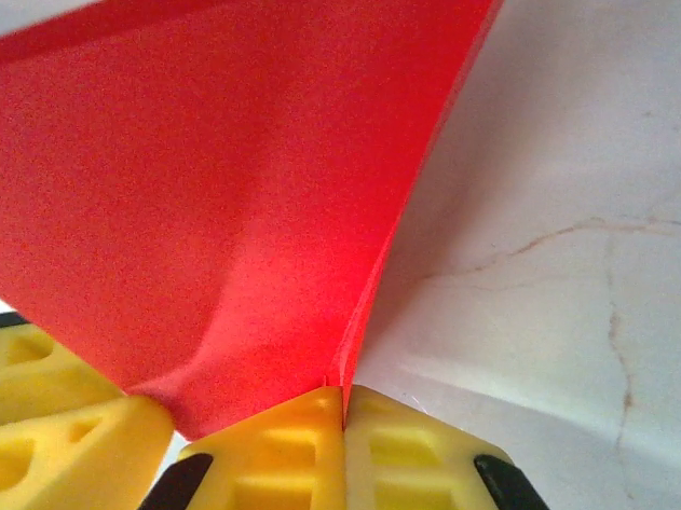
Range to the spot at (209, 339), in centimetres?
9.4

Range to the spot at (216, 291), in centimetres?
8.8

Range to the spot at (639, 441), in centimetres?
8.0

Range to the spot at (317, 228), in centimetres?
8.0

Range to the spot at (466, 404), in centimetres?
10.2

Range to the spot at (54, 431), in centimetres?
8.4

